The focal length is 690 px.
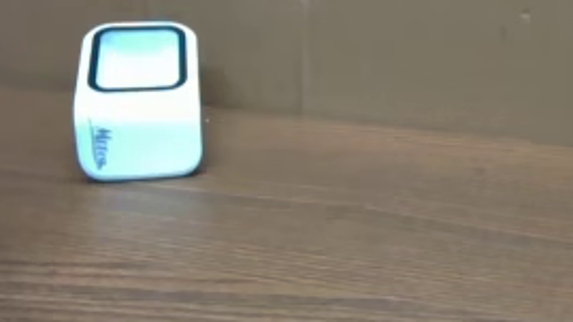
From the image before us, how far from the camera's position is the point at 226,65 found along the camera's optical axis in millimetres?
661

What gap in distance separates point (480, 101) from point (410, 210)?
159 mm

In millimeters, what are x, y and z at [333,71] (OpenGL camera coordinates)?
(45, 82, -631)

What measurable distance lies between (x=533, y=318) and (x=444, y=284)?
0.190 ft

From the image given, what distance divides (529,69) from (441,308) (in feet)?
0.892

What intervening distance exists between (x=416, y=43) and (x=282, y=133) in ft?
0.468

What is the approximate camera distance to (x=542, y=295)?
40.3cm

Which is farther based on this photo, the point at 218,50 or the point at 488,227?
the point at 218,50

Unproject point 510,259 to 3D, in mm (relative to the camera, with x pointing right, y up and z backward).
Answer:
(147, -64, -438)

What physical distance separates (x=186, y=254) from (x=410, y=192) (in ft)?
0.570

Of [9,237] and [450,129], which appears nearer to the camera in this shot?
[9,237]

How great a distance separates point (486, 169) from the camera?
1.811 ft

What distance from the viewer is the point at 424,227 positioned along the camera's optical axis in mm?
476

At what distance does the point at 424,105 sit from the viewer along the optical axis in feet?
2.028

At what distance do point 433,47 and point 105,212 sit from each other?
0.983 feet

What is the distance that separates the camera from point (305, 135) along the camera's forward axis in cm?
61.7

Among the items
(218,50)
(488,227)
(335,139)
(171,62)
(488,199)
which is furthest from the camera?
(218,50)

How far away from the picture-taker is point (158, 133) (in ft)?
1.735

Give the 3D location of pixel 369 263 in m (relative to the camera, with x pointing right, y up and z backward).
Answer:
(0.054, -0.065, -0.439)

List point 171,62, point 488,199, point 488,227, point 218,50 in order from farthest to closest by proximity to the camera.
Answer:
1. point 218,50
2. point 171,62
3. point 488,199
4. point 488,227

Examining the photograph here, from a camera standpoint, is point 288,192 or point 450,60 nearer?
point 288,192

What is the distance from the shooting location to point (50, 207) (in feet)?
1.671

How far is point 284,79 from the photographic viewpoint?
650mm
